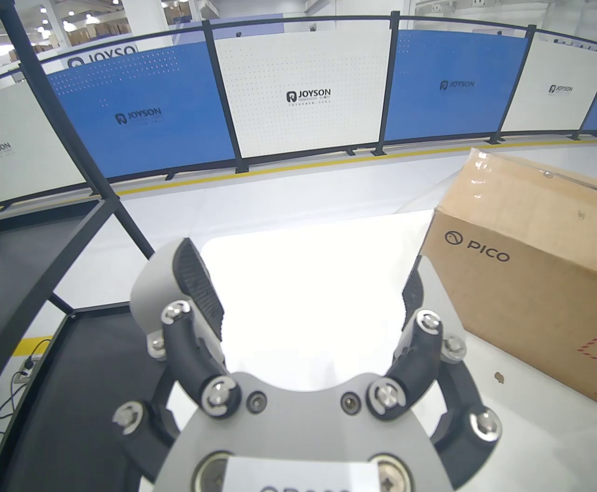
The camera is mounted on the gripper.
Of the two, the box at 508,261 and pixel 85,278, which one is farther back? pixel 85,278
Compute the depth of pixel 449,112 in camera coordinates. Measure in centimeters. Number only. 225.8
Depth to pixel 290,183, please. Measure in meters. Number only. 2.031
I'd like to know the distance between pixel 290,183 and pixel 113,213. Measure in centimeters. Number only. 168.2
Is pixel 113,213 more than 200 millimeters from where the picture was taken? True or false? true
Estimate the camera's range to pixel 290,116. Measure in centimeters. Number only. 205.8
